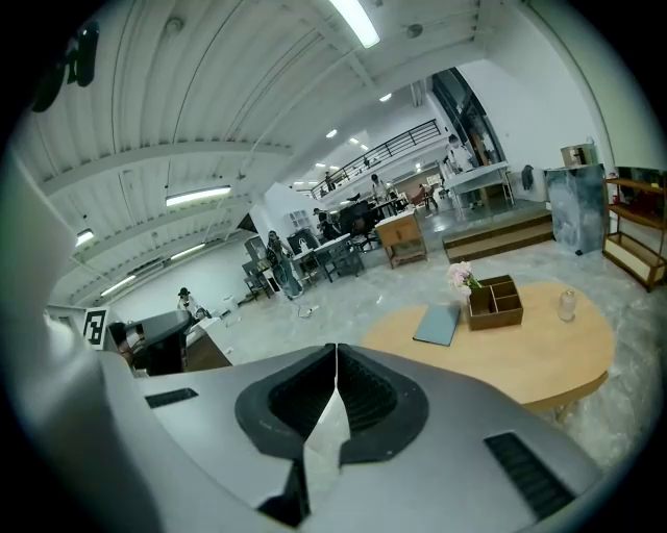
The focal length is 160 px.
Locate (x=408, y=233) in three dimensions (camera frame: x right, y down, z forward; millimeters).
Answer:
(1027, -489, 2132)

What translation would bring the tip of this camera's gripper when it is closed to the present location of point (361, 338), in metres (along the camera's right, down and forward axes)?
(0.230, 0.608, 1.263)

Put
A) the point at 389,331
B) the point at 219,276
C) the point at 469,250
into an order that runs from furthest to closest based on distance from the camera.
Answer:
the point at 219,276, the point at 469,250, the point at 389,331

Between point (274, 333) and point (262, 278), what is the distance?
2.74m

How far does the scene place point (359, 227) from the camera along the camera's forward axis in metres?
3.41

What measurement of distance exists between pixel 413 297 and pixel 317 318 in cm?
128.3

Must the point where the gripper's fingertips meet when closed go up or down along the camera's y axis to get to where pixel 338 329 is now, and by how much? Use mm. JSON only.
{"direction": "down", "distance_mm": 638}

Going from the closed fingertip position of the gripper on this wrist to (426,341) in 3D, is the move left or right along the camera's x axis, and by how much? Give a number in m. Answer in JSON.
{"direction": "right", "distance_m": 0.355}

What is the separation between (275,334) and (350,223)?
281.6cm

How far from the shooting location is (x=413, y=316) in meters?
0.69

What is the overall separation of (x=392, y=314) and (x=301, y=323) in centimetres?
171.1

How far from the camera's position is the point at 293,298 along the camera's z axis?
340.5cm

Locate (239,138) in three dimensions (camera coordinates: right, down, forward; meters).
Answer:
(-1.469, -1.937, 1.740)

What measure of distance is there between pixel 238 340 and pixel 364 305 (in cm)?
244.1

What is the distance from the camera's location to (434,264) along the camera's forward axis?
77.42 inches

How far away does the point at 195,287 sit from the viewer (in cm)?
425.5

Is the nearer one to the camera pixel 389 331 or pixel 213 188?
pixel 389 331

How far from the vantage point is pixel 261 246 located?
5033 mm

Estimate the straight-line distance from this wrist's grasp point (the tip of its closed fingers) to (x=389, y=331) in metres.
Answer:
0.68

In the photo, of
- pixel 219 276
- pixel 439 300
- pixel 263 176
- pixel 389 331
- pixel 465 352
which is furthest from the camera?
pixel 219 276

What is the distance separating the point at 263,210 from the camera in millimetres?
3782

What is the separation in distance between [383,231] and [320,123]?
2210 mm

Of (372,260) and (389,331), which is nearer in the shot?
(389,331)

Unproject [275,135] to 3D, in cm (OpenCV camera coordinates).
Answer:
(-104.3, -224.6, 211.1)

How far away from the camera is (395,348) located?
581 millimetres

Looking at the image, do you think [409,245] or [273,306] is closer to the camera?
[409,245]

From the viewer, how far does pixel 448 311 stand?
58.7cm
